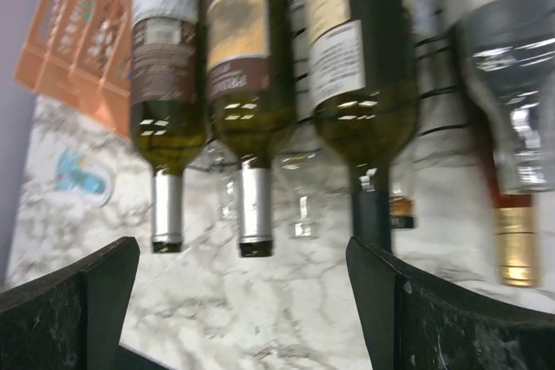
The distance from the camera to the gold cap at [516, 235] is 272 millimetres.
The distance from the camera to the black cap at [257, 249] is 270 millimetres.
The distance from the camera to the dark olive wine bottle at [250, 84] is 261 millimetres.
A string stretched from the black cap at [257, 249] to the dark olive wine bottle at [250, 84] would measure 123 millimetres.
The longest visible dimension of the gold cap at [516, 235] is 61 millimetres.
